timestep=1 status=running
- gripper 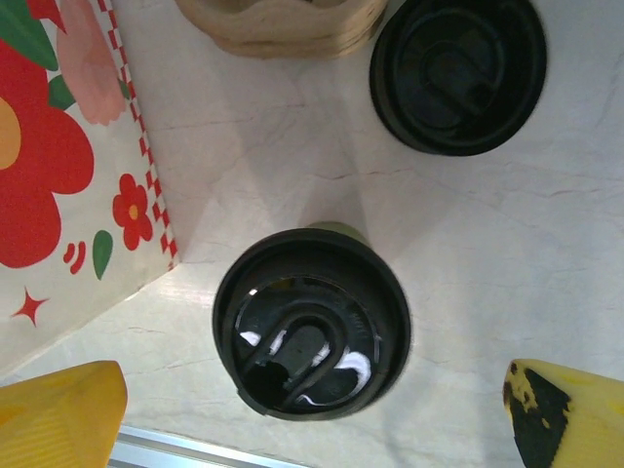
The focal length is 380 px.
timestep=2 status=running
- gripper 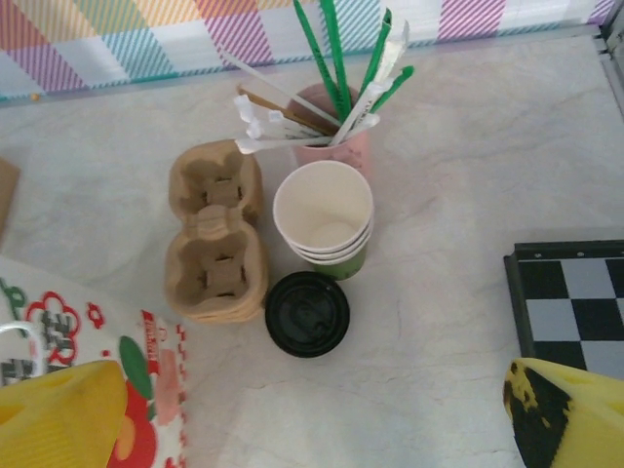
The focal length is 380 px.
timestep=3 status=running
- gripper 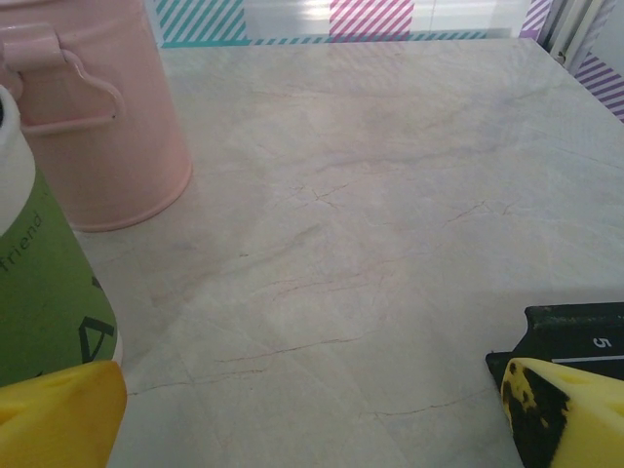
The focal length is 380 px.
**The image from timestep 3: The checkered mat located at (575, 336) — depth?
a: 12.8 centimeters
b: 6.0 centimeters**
a

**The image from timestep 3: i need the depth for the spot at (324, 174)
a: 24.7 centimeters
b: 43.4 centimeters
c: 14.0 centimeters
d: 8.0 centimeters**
a

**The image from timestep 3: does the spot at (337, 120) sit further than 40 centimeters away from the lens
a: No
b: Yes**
a

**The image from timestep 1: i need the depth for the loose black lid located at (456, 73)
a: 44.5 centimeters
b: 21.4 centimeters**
b

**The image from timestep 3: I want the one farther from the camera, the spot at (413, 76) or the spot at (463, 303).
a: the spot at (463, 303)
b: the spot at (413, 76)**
b

